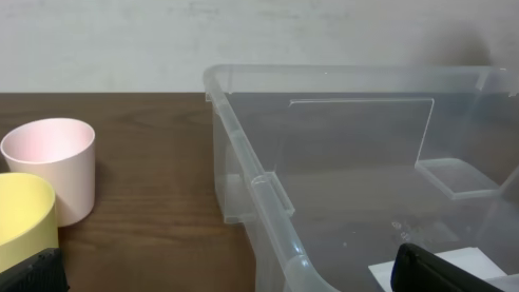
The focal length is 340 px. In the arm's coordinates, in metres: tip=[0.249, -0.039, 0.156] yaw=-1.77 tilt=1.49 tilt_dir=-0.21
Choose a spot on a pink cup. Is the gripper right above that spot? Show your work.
Pink cup: at (47, 147)
Going straight down, the gripper lands: below the picture
Offset right in the picture ≈ -0.161 m
Offset up in the picture ≈ 0.222 m
Picture right, in the arm's axes = (cos(yaw), sin(yaw)) = (cos(-1.77), sin(-1.77)) = (-0.198, -0.980)
Picture up, in the arm's axes = (-sin(yaw), cos(yaw)) = (0.980, -0.198)
Move = offset right × picture right + offset up × picture up = -0.161 × (-0.198, -0.980) + 0.222 × (0.980, -0.198) = (0.249, 0.114) m
Target = tip + move = (0.249, -0.039) + (0.249, 0.114) = (0.498, 0.075) m
Distance to move = √(0.249² + 0.114²) = 0.274 m
Lined up (within 0.02 m)? 0.274 ≥ 0.02, so no
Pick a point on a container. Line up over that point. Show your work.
Container: at (376, 157)
Going straight down, the gripper lands: below the picture
Offset right in the picture ≈ 0.210 m
Offset up in the picture ≈ 0.300 m
Picture right, in the arm's axes = (cos(yaw), sin(yaw)) = (cos(-1.77), sin(-1.77)) = (-0.198, -0.980)
Picture up, in the arm's axes = (-sin(yaw), cos(yaw)) = (0.980, -0.198)
Move = offset right × picture right + offset up × picture up = 0.210 × (-0.198, -0.980) + 0.300 × (0.980, -0.198) = (0.252, -0.265) m
Target = tip + move = (0.249, -0.039) + (0.252, -0.265) = (0.501, -0.304) m
Distance to move = √(0.252² + (-0.265)²) = 0.366 m
Lined up before the move (within 0.02 m)? 0.366 ≥ 0.02, so no
